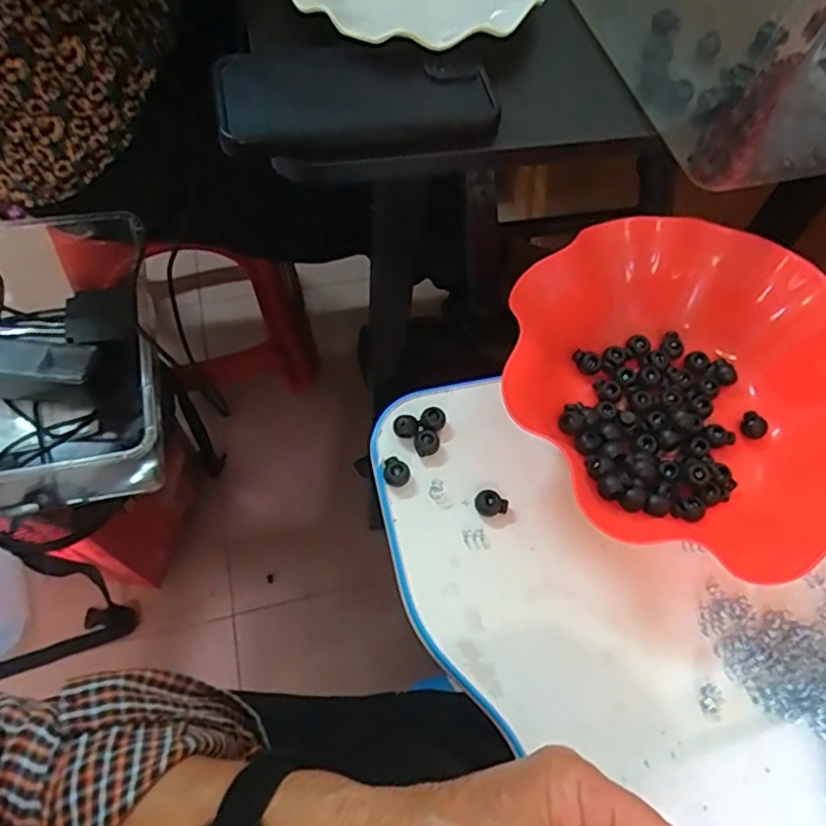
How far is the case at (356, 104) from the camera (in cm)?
36.9
